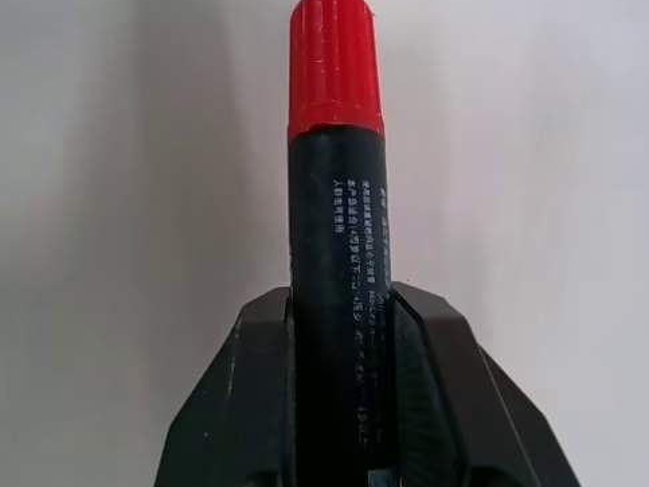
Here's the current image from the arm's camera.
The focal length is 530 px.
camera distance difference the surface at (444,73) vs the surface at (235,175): 1 inch
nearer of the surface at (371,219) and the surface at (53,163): The surface at (371,219)
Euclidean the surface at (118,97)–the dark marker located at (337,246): 3 inches
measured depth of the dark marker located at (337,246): 3 inches
